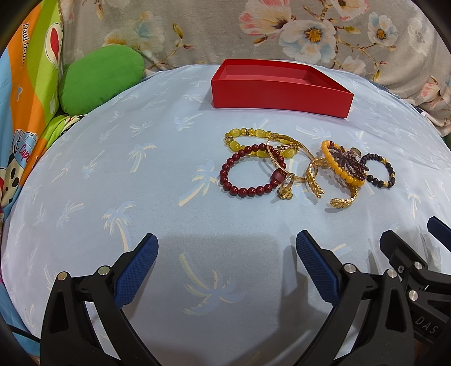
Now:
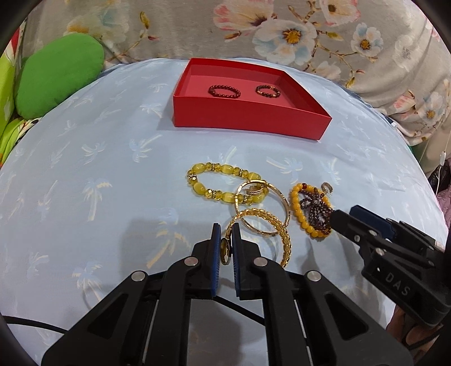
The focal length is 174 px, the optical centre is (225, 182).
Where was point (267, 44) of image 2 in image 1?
[293, 44]
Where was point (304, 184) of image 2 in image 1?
[331, 142]
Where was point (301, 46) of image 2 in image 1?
[324, 43]
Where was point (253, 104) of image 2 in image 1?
[279, 83]
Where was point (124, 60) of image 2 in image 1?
[164, 67]
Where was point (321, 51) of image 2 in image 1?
[343, 47]
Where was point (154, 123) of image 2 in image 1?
[196, 106]
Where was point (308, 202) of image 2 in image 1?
[336, 157]
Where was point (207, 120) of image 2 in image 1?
[242, 101]
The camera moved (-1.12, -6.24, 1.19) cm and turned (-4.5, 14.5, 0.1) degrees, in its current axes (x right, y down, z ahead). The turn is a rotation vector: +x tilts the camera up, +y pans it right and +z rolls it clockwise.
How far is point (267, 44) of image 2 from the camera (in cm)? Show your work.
Same point in image 1: (293, 44)
Lens distortion: too large to triangulate
Estimated depth: about 43.2 cm
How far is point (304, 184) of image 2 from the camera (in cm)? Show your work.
Same point in image 1: (331, 142)
Lens distortion: too large to triangulate
Estimated depth: about 18.6 cm
